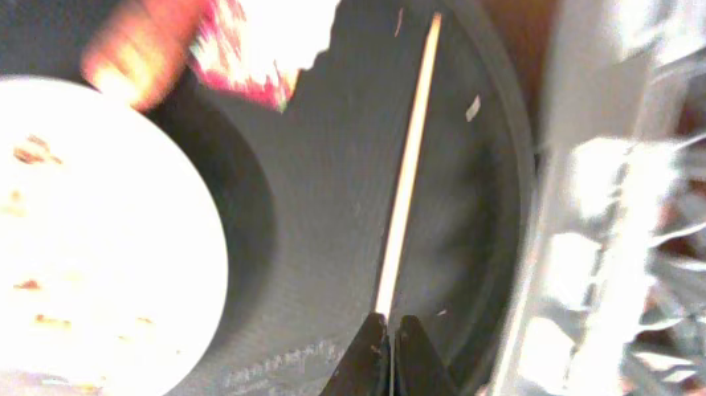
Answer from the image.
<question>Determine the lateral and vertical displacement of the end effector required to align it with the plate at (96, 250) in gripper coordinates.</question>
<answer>left 16.3 cm / down 6.4 cm</answer>
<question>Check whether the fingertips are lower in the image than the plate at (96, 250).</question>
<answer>yes</answer>
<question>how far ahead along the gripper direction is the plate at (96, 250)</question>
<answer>around 12.7 cm</answer>
